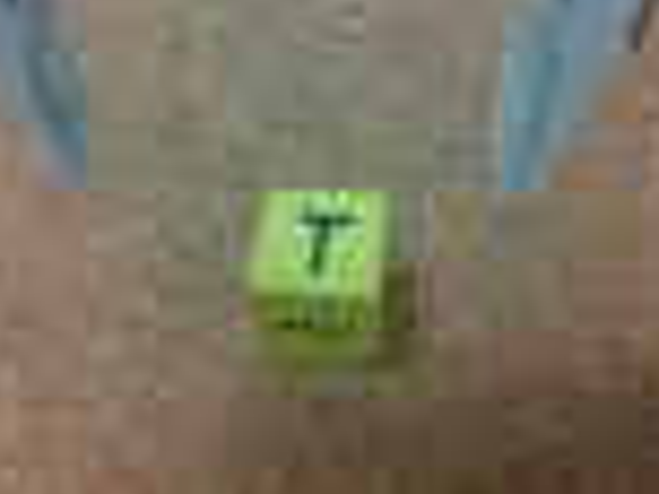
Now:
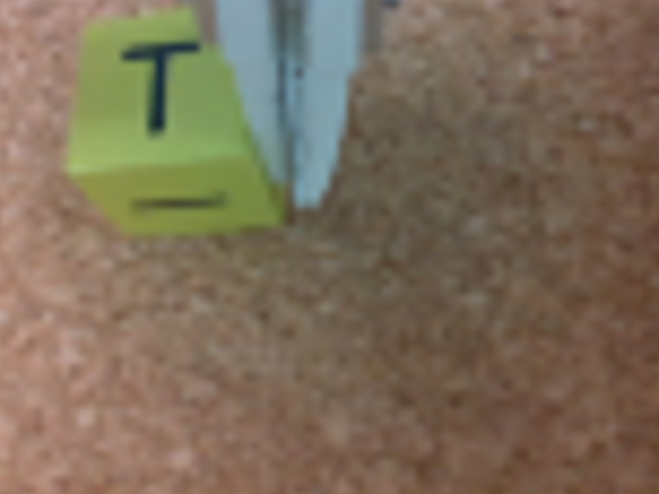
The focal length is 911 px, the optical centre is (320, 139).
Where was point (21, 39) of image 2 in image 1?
[37, 197]
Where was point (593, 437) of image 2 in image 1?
out of view
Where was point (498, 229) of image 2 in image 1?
[349, 385]
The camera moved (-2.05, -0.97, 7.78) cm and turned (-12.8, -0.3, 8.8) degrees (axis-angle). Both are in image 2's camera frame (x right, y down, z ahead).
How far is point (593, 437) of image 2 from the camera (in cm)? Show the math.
Same point in image 1: out of view, so can't triangulate
Depth by eye ≈ 16.2 cm
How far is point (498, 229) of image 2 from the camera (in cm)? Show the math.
Same point in image 1: (349, 385)
Lens distortion: small
Corrected for the turn = (349, 385) rotated by (12.8, 0.3, -8.8) degrees = (373, 169)
Disparity in x = 373 - 498 = -125 px
Pixels from centre = 373 - 320 = 53 px
Depth = (focal length * move right - pixels from centre * move ahead) / disparity = (911 * (-2.05) - 53 * 7.78) / (-125) = (-1867.55 - 412.34) / (-125) = -2279.89 / (-125) = 18.2 cm
